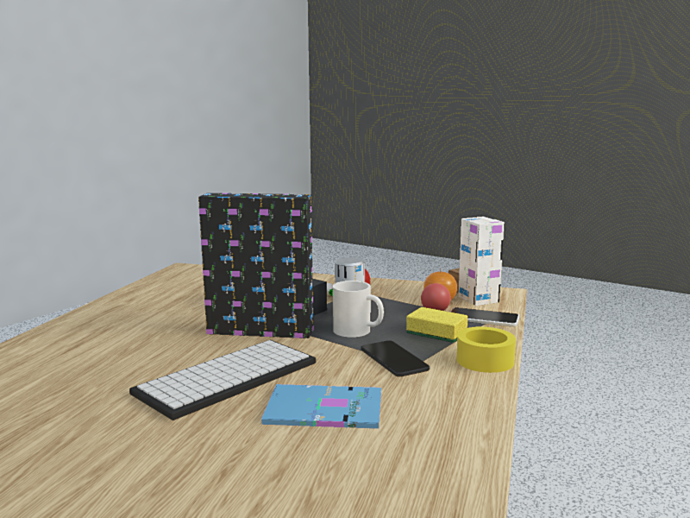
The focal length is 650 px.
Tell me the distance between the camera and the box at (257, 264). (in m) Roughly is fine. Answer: 1.3 m or so.
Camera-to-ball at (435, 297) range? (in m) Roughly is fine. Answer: The ball at (435, 297) sits about 1.4 m away.
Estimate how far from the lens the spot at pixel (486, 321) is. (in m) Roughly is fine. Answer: Around 1.4 m.
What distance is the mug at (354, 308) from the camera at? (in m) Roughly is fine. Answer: Around 1.3 m.
